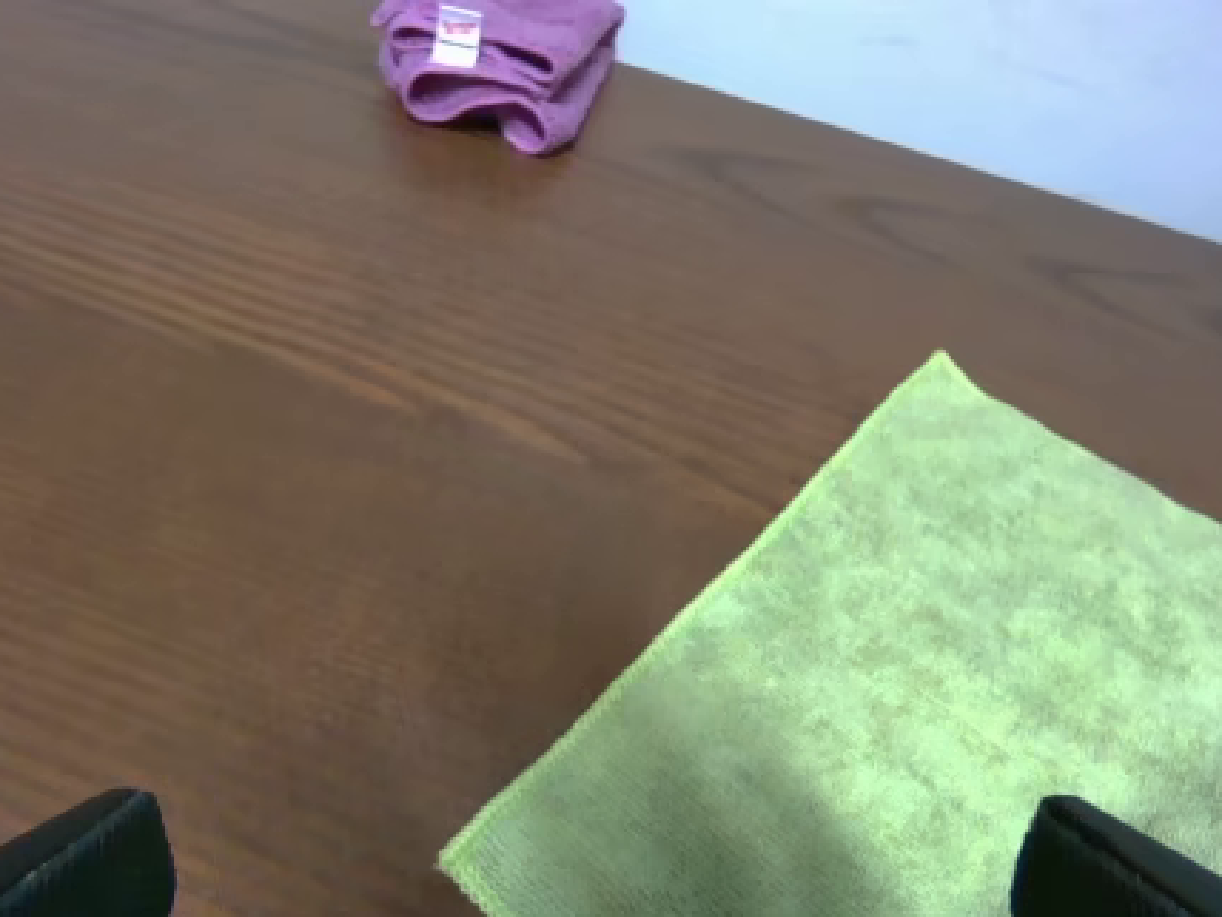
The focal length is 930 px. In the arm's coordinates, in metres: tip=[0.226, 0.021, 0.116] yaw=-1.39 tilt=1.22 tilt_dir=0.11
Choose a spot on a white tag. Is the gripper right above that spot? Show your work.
White tag: pixel (454, 44)
Spot straight below the gripper: below the picture
Offset right in the picture ≈ -0.046 m
Offset up in the picture ≈ 0.411 m
Picture right, in the arm's axes = (cos(yaw), sin(yaw)) = (cos(-1.39), sin(-1.39)) = (0.180, -0.984)
Picture up, in the arm's axes = (-sin(yaw), cos(yaw)) = (0.984, 0.180)
Move = offset right × picture right + offset up × picture up = -0.046 × (0.180, -0.984) + 0.411 × (0.984, 0.180) = (0.396, 0.119) m
New position = tip + move = (0.226, 0.021) + (0.396, 0.119) = (0.622, 0.140) m
Distance to move = √(0.396² + 0.119²) = 0.413 m
Lined up (within 0.02 m)? 0.413 ≥ 0.02, so no
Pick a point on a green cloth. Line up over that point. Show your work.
Green cloth: pixel (992, 636)
Spot straight below the gripper: below the picture
Offset right in the picture ≈ 0.162 m
Offset up in the picture ≈ 0.138 m
Picture right, in the arm's axes = (cos(yaw), sin(yaw)) = (cos(-1.39), sin(-1.39)) = (0.180, -0.984)
Picture up, in the arm's axes = (-sin(yaw), cos(yaw)) = (0.984, 0.180)
Move = offset right × picture right + offset up × picture up = 0.162 × (0.180, -0.984) + 0.138 × (0.984, 0.180) = (0.165, -0.135) m
New position = tip + move = (0.226, 0.021) + (0.165, -0.135) = (0.391, -0.114) m
Distance to move = √(0.165² + (-0.135)²) = 0.213 m
Lined up before the move (within 0.02 m)? 0.213 ≥ 0.02, so no
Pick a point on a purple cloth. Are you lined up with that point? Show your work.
Purple cloth: pixel (531, 86)
Spot straight below the gripper: below the picture
Offset right in the picture ≈ -0.008 m
Offset up in the picture ≈ 0.401 m
Picture right, in the arm's axes = (cos(yaw), sin(yaw)) = (cos(-1.39), sin(-1.39)) = (0.180, -0.984)
Picture up, in the arm's axes = (-sin(yaw), cos(yaw)) = (0.984, 0.180)
Move = offset right × picture right + offset up × picture up = -0.008 × (0.180, -0.984) + 0.401 × (0.984, 0.180) = (0.393, 0.080) m
New position = tip + move = (0.226, 0.021) + (0.393, 0.080) = (0.619, 0.101) m
Distance to move = √(0.393² + 0.080²) = 0.401 m
Lined up (within 0.02 m)? 0.401 ≥ 0.02, so no
